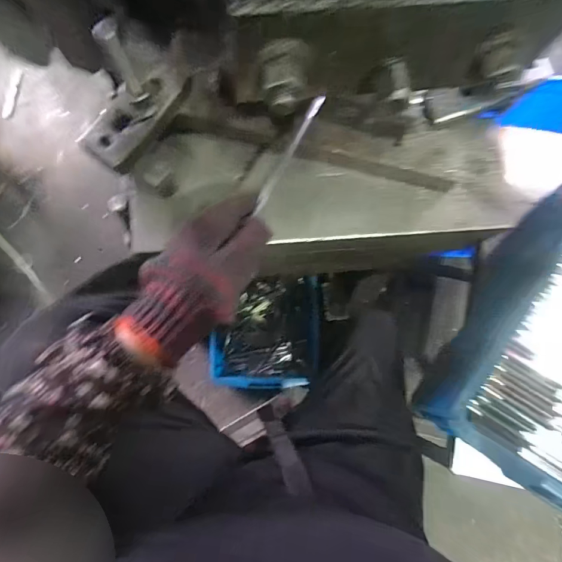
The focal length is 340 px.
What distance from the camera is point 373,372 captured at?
1.766 feet

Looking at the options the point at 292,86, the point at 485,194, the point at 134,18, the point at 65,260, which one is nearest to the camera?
the point at 292,86

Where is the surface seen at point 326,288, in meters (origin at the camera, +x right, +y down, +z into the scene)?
(0.130, 0.027, 1.031)

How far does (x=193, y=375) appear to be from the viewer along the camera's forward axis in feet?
3.670

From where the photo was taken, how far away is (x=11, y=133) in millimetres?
1212

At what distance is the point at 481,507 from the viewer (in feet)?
3.617

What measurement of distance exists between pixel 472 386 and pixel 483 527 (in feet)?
3.359

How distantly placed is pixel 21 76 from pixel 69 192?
1.408 feet

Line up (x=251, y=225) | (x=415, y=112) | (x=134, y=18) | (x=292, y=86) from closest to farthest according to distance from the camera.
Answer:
(x=292, y=86) < (x=251, y=225) < (x=415, y=112) < (x=134, y=18)

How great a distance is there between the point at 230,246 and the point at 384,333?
408 millimetres

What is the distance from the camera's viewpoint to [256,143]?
0.409 metres

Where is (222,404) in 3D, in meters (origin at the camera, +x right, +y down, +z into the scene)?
(-0.197, 0.411, 1.102)

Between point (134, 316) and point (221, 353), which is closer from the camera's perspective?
point (134, 316)

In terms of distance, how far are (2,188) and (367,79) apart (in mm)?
1470

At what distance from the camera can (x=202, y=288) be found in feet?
0.794

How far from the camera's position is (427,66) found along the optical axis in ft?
0.793

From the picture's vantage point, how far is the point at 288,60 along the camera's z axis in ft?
0.716

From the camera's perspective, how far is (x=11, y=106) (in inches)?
48.03

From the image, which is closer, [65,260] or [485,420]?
[485,420]

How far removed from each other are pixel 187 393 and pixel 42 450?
928 mm

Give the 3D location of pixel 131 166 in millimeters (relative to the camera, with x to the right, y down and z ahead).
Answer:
(-160, -120, 366)

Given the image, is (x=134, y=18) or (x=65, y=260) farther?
(x=65, y=260)

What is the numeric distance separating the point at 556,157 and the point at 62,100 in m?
1.562
